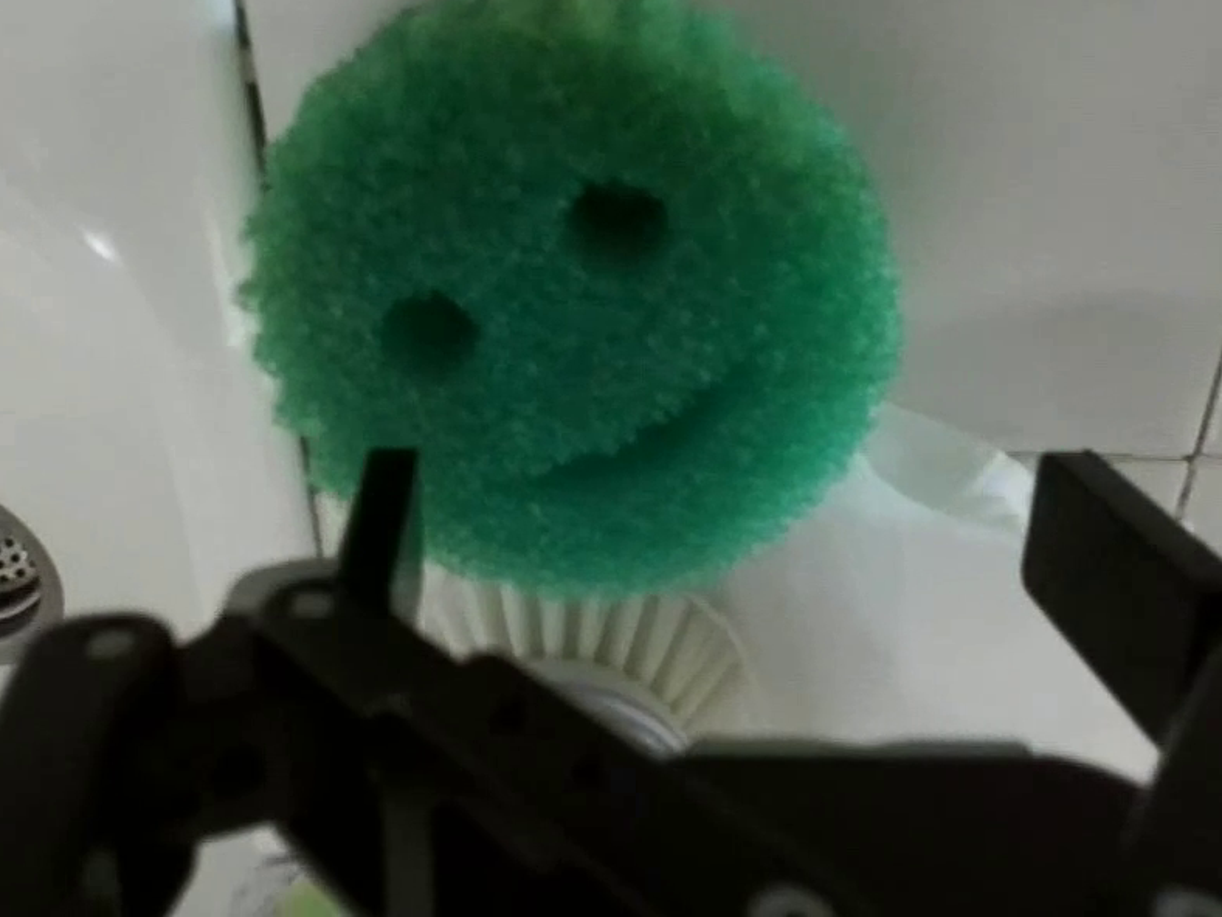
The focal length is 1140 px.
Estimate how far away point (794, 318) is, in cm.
16.1
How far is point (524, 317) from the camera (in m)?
0.17
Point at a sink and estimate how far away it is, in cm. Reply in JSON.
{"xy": [62, 143], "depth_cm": 20.6}
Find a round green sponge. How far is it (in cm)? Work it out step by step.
Location: (590, 283)
Edges: (295, 113), (850, 462)
Size in the image = sqrt((850 - 295)**2 + (462 - 113)**2) = 656 px
Physical size ~ 9.7 cm
Depth = focal length * physical size / size in the image = 1140 * 9.7 / 656 = 16.9 cm
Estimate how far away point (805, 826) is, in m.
0.09
